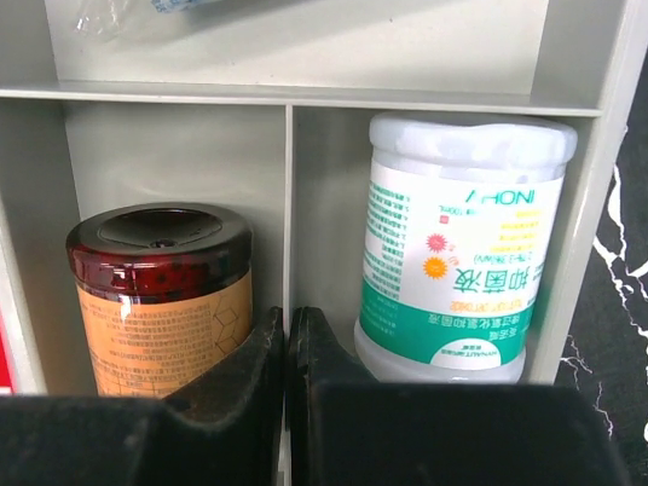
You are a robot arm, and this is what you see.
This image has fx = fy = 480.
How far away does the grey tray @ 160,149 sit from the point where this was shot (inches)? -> 5.3 inches
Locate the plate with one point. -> There isn't a plate in this view.
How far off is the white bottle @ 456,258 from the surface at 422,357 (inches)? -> 1.2 inches
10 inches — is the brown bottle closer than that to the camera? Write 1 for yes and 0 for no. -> 1
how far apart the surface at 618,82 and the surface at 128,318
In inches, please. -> 4.8 inches
